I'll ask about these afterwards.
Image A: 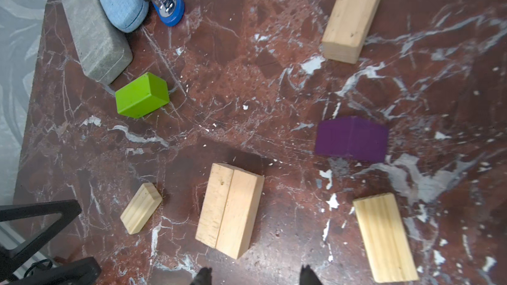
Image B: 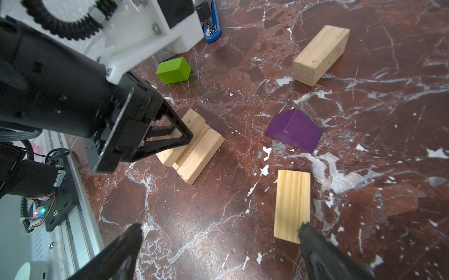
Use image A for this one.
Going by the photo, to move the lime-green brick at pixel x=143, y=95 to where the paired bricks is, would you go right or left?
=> Right.
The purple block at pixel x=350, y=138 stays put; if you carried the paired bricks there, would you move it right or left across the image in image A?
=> Right.
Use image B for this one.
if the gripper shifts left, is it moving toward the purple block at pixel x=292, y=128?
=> Nope.
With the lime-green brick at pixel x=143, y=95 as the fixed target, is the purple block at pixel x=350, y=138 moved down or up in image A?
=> Up.
